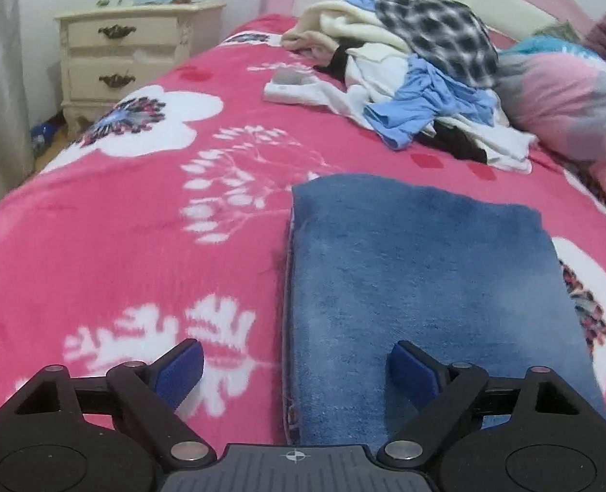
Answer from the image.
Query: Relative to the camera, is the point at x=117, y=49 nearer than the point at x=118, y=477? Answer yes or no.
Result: No
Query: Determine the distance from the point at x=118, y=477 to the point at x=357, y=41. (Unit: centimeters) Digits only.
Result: 77.8
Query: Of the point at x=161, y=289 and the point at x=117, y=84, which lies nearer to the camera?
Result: point at x=161, y=289
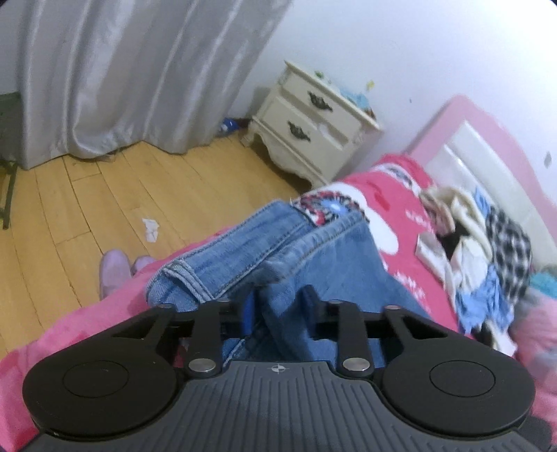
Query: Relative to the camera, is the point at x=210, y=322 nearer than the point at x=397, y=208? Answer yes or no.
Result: Yes
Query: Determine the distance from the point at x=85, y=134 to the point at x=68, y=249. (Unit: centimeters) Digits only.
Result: 42.9
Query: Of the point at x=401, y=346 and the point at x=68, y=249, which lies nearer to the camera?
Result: point at x=401, y=346
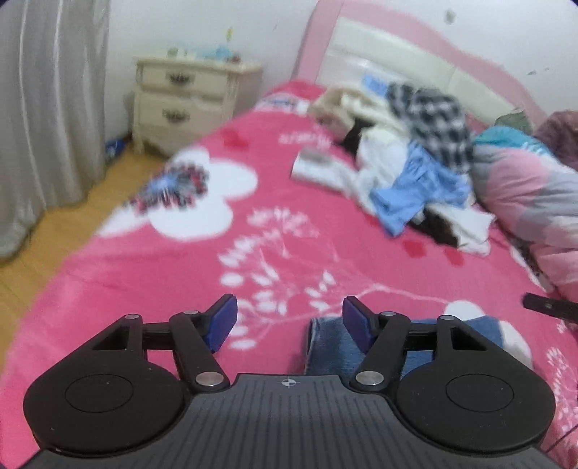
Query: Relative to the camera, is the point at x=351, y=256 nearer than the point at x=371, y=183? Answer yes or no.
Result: Yes
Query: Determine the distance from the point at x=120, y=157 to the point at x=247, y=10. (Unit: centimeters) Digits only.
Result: 103.4
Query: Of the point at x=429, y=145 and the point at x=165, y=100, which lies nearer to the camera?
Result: point at x=429, y=145
